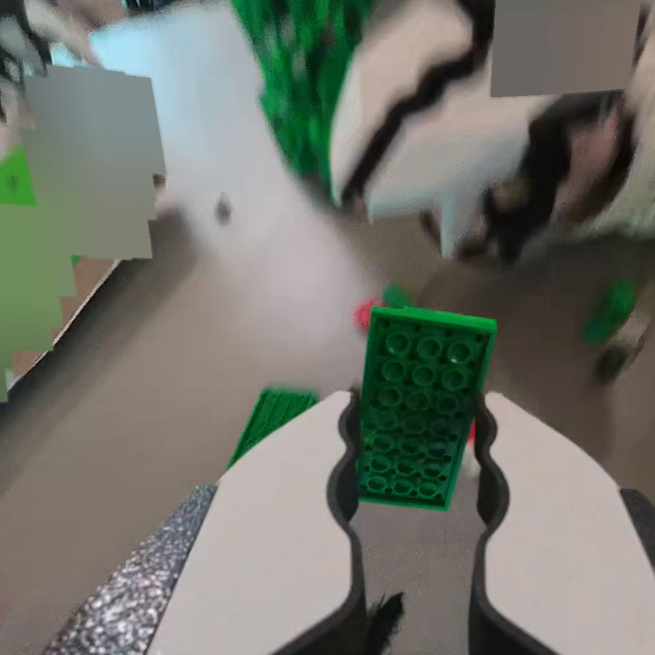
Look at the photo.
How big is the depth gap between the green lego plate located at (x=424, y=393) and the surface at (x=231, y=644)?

3 inches

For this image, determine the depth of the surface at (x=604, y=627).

2 inches

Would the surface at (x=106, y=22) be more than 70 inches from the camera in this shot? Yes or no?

Yes

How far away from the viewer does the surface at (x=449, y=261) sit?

12 inches

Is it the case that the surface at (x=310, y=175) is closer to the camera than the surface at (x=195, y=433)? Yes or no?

No

